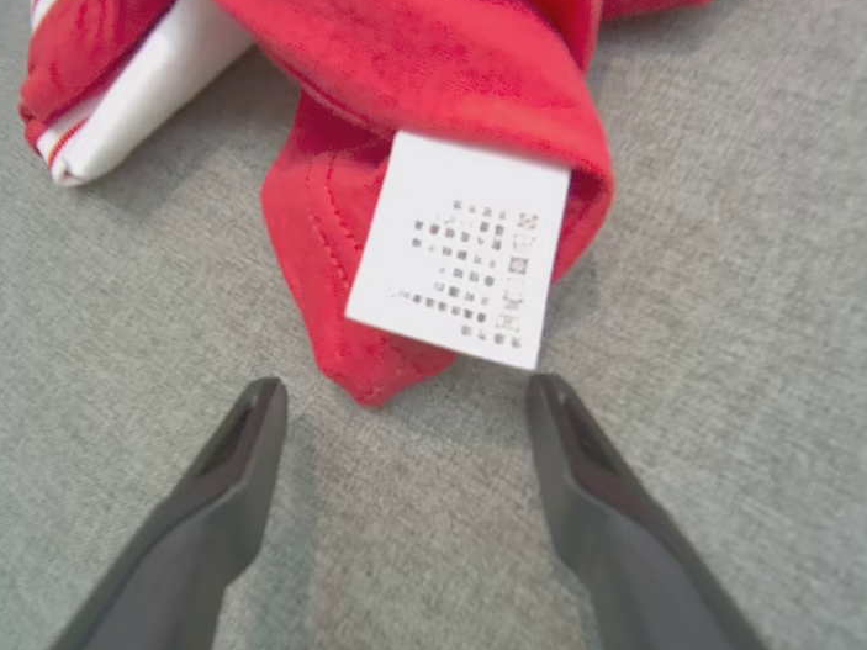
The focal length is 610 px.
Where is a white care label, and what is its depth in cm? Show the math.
Pixel: (459, 248)
Endpoints: (370, 227), (553, 270)
Size in pixels = sqrt((553 - 370)^2 + (270 - 227)^2) = 188 px
Physical size: about 2.7 cm
Distance from the camera = focal length * physical size / size in pixels = 610 * 2.7 / 188 = 8.8 cm
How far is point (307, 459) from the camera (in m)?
0.11
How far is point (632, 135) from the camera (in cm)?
11.3
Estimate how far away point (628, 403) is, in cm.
9.4
